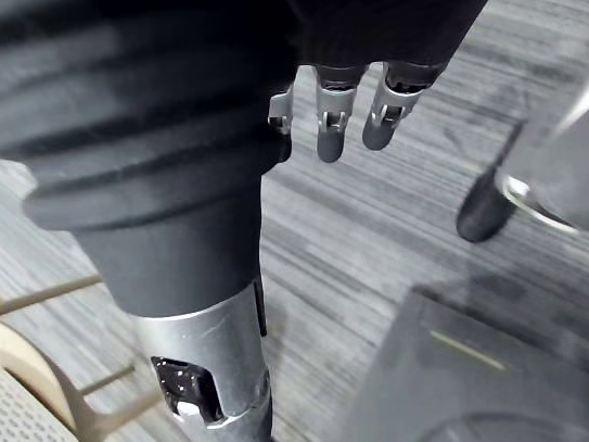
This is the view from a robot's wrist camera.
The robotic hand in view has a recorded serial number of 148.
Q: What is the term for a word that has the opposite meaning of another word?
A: A word with the opposite meaning of another word is called an antonym.
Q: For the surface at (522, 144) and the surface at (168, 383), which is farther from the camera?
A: surface at (522, 144)
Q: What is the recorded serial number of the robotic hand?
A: The serial number is 148.
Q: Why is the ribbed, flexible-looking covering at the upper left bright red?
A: The ribbed covering is not bright red; it is dark grey to black.
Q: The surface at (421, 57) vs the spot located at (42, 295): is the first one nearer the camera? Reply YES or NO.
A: YES
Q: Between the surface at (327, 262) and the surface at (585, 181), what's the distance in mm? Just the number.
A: 499
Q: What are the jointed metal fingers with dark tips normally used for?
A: They are normally used for grasping and handling objects.
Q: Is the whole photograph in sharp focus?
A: No, parts of the photograph are blurred, including the metallic part at the right edge.
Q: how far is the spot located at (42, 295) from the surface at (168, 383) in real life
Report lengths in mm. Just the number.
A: 701
